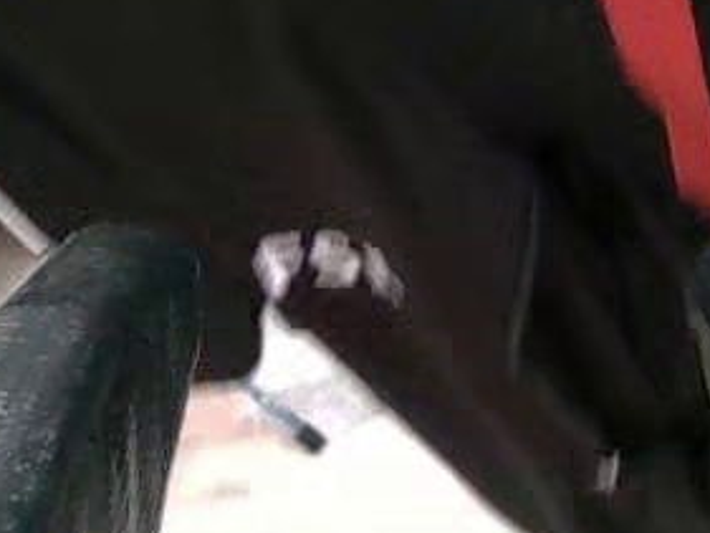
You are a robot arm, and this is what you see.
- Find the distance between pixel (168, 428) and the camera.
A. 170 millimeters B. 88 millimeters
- B
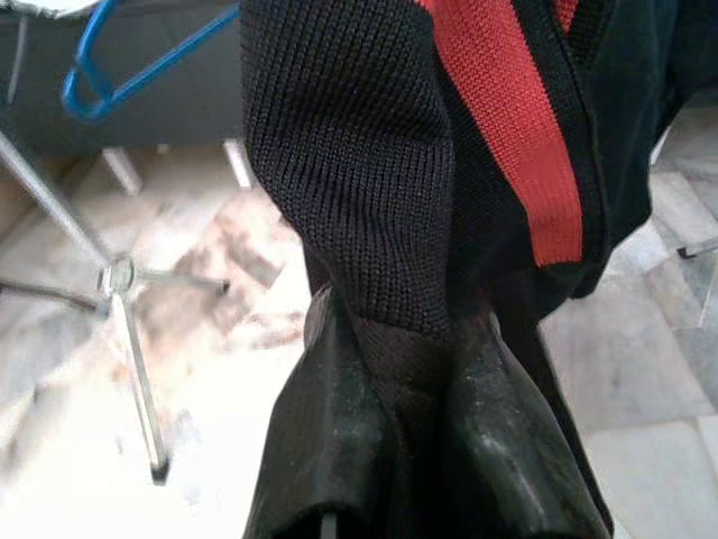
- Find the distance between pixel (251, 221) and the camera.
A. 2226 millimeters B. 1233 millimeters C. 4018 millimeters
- B
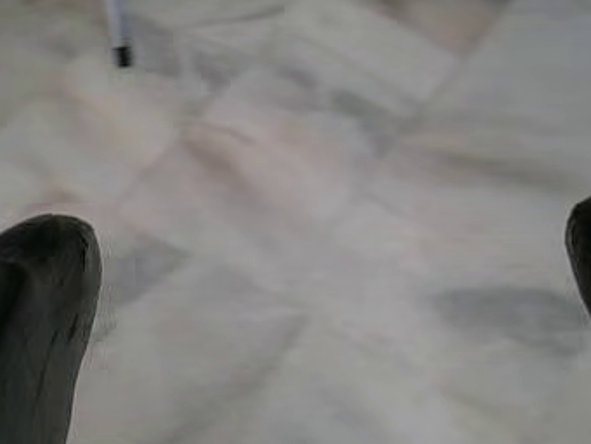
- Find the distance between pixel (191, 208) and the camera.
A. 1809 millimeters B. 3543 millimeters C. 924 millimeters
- C
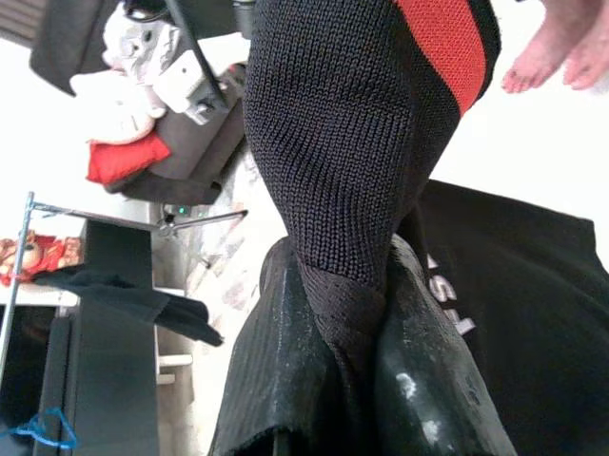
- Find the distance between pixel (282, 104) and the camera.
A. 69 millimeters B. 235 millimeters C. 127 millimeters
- A
